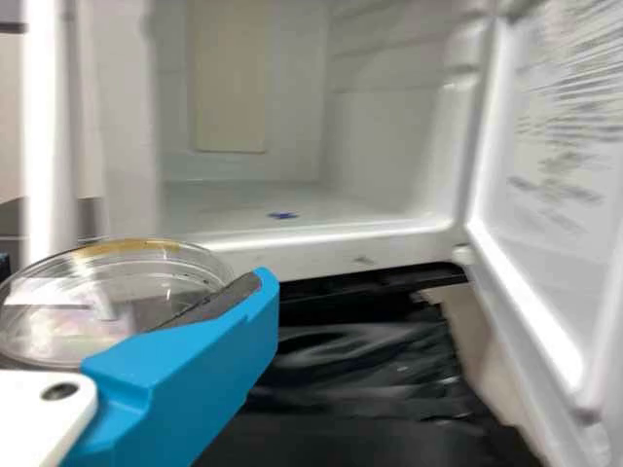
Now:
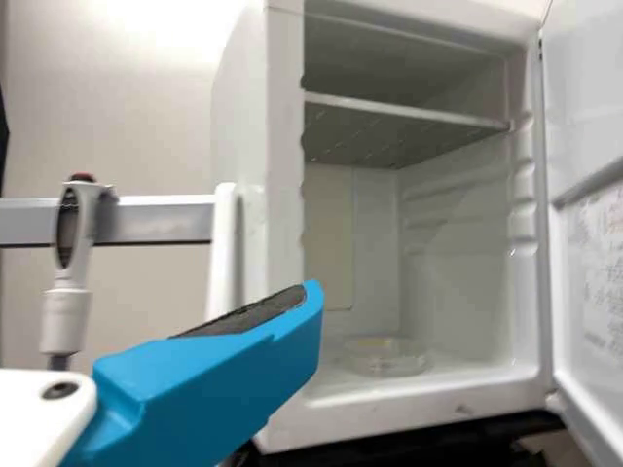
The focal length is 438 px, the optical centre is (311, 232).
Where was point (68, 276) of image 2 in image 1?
out of view
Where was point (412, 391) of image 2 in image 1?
[303, 239]
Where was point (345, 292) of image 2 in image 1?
[257, 131]
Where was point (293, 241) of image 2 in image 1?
[139, 29]
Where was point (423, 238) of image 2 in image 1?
[352, 70]
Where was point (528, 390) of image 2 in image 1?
[435, 242]
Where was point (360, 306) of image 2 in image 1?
[275, 150]
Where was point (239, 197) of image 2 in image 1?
out of view
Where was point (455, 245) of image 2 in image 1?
[385, 78]
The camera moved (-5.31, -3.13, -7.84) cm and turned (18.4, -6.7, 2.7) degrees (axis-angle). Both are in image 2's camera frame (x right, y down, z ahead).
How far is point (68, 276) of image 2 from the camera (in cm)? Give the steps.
Same point in image 1: out of view, so can't triangulate
Depth by eye ≈ 37.2 cm
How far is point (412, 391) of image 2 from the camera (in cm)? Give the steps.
Same point in image 1: (303, 239)
Lens distortion: small
Corrected for the turn = (303, 239) rotated by (-18.4, 6.7, -2.7) degrees = (360, 385)
Shift in x = 360 − 412 = -52 px
Pixels from centre = 360 − 311 = 49 px
Depth = (focal length × move right − pixels from centre × move ahead) ÷ shift = (438 × (-5.31) − 49 × (-7.84)) ÷ (-52) = (-2325.78 − (-384.16)) ÷ (-52) = -1941.62 ÷ (-52) = 37.3 cm
